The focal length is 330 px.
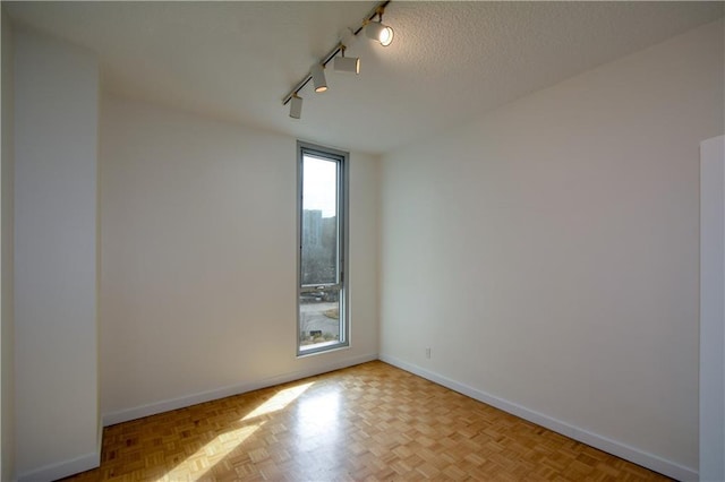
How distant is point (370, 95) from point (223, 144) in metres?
1.61

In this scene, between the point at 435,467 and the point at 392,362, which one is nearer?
the point at 435,467

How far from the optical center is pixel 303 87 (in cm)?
266

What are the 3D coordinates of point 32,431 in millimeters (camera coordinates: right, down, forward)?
(-2001, 1157, 1988)

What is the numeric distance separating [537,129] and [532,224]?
0.81 meters

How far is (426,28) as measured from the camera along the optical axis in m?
1.98

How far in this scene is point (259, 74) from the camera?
2.47m

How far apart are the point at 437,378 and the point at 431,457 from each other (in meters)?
1.40

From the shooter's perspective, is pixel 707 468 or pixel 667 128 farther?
pixel 667 128

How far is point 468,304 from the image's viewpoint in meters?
3.36

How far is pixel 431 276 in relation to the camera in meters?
3.79

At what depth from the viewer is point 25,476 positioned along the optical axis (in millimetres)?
1968

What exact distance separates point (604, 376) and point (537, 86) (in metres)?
2.29

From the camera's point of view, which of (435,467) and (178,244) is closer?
(435,467)

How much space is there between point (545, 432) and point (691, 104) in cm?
251

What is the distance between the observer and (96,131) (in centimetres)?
220

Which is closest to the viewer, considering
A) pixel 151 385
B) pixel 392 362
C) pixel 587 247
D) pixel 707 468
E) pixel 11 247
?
pixel 707 468

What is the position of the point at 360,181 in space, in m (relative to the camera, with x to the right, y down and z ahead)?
(-0.02, -0.80, 4.41)

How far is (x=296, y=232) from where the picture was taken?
3.80m

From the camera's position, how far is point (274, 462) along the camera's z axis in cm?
224

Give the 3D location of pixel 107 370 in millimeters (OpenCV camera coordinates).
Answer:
(-2130, 1082, 2736)

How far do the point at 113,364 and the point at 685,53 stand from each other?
474cm

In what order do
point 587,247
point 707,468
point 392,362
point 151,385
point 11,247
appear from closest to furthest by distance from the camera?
point 707,468
point 11,247
point 587,247
point 151,385
point 392,362
